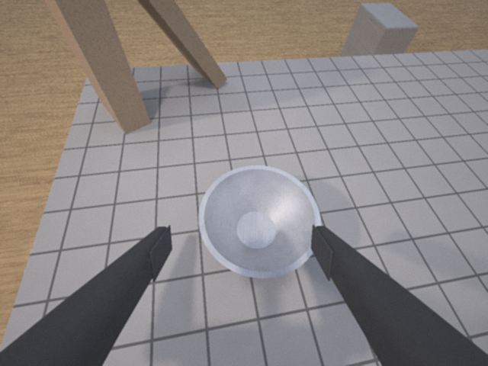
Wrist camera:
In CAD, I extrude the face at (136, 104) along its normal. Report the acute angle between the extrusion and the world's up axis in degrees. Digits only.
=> 90
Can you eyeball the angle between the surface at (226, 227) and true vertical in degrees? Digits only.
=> 44
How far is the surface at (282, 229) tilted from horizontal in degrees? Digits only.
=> 45
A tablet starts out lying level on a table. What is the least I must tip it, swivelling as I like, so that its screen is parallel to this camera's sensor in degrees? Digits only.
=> 33
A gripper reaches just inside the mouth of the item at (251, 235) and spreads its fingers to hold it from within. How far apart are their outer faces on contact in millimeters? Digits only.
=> 83
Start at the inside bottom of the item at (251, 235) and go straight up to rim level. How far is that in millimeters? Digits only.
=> 31
